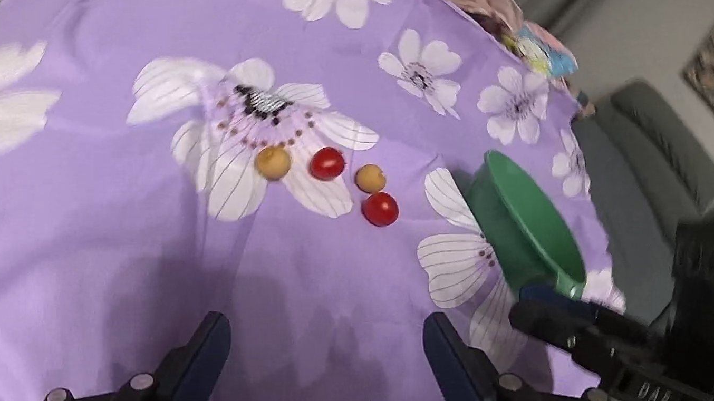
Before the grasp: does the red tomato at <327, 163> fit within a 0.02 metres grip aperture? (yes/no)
No
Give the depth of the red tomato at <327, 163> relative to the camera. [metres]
0.271 metres
